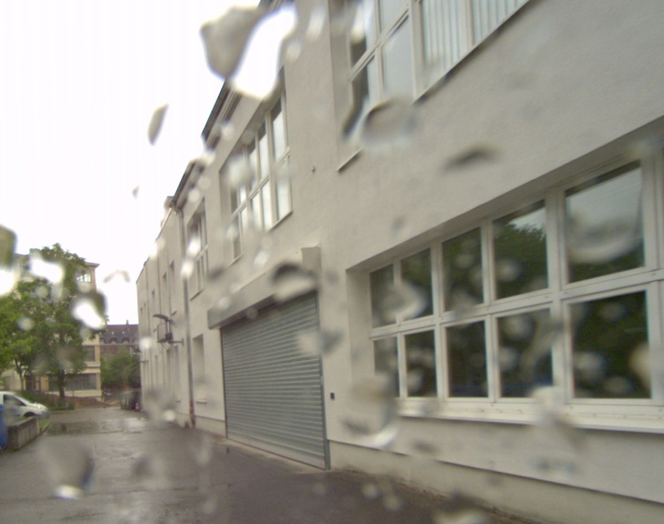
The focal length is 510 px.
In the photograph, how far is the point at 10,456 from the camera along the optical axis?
36.5 ft

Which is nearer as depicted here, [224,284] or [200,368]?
[224,284]

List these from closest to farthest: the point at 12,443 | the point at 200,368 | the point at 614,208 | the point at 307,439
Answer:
the point at 614,208
the point at 307,439
the point at 12,443
the point at 200,368

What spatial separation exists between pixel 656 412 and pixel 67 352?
4151 cm

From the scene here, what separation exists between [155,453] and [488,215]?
31.5ft

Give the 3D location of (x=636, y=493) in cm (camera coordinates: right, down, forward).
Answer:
(211, 169, 417)

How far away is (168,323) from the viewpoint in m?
21.2

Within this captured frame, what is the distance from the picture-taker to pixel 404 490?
6607 mm

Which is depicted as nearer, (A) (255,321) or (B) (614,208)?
(B) (614,208)

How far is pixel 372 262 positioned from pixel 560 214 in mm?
2616

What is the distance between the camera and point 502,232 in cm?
645

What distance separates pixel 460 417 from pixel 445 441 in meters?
0.40

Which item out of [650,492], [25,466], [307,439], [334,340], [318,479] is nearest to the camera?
[650,492]

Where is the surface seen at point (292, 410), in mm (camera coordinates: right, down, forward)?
(-734, 2826, 9909)

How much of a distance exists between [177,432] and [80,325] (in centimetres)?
2668

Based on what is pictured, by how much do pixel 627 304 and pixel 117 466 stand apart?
30.5 feet

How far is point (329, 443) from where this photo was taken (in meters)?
8.43

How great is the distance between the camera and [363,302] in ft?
27.0

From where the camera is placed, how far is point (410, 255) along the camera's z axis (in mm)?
7363

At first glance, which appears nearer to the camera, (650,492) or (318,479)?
(650,492)

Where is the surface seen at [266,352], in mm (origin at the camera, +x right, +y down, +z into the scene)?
(-1391, 1882, 11152)

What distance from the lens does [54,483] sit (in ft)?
25.7

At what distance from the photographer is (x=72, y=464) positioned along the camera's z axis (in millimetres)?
10249
